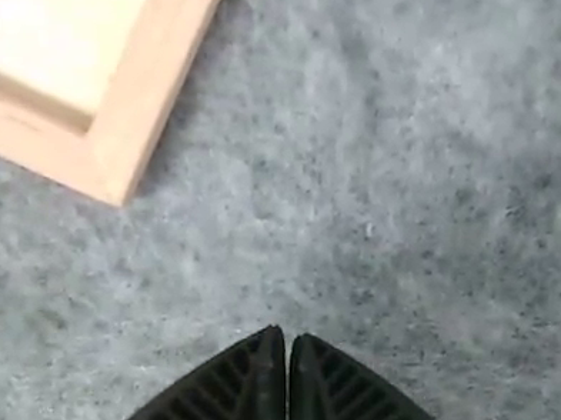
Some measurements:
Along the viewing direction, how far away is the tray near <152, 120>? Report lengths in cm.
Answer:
12.3 centimeters
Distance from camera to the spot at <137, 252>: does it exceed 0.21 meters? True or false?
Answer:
false
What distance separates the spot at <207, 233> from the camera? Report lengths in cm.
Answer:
13.6 centimeters
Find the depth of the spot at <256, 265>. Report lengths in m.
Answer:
0.138 meters
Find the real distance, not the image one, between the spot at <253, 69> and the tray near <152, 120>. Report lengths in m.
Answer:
0.024 meters
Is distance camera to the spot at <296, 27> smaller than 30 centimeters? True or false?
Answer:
true
